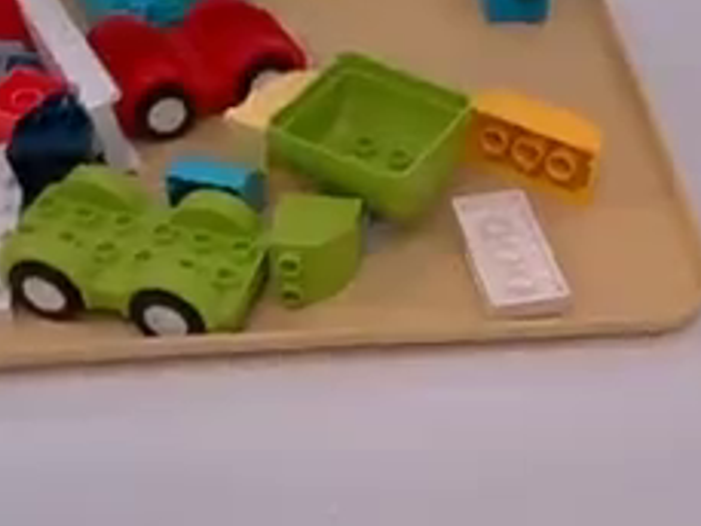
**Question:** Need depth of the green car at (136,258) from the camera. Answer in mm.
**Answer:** 451 mm

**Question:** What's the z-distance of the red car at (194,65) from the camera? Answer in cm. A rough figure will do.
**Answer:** 53 cm

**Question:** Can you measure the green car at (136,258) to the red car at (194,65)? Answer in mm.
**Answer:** 122 mm

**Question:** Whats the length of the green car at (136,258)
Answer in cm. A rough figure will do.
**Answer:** 10 cm

